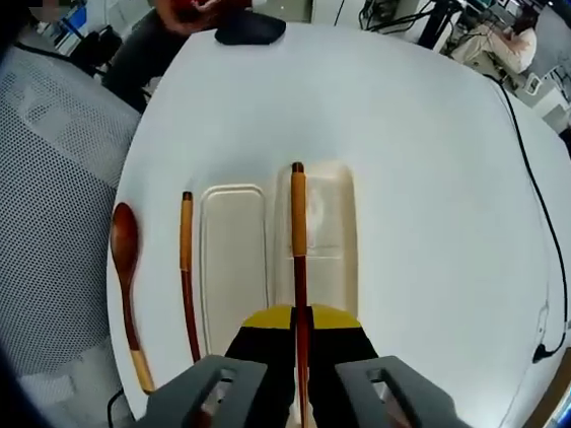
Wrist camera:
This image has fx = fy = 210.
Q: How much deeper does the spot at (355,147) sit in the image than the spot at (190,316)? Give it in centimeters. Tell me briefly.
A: Roughly 3.1 cm.
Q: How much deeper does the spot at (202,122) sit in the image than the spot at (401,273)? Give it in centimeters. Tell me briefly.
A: Roughly 3.9 cm.
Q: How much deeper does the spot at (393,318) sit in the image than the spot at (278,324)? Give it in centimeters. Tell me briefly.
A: Roughly 4.8 cm.
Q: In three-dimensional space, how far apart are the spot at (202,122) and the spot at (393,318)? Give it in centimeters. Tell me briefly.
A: Close to 24.2 cm.
